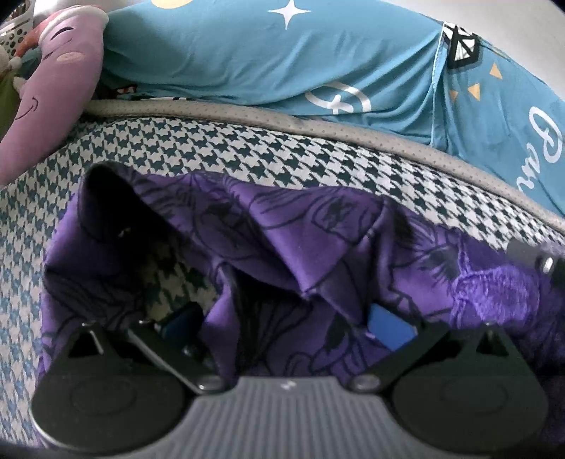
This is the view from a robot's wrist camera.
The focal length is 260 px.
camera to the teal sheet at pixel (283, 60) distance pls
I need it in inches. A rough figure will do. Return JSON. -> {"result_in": 10}
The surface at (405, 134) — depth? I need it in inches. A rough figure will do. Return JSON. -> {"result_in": 10}
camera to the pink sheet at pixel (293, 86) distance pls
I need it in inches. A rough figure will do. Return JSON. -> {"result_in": null}
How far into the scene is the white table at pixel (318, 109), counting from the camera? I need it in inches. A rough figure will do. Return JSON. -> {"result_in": null}
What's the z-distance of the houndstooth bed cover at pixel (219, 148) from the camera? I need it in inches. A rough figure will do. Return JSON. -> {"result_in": 10}
